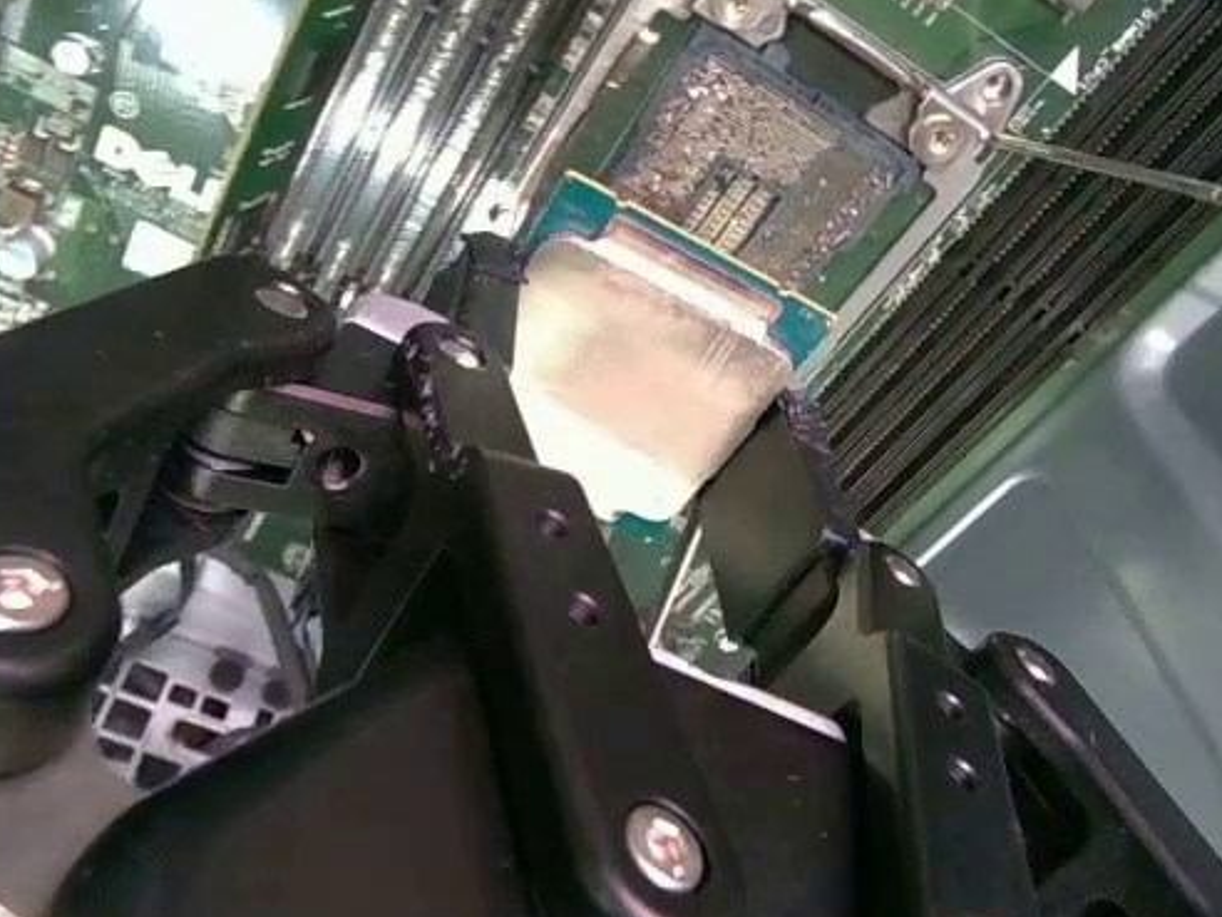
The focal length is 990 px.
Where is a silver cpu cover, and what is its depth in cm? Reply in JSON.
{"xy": [649, 361], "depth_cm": 14.3}
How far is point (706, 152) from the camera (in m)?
0.184
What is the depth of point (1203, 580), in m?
0.174
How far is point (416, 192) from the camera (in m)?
0.194
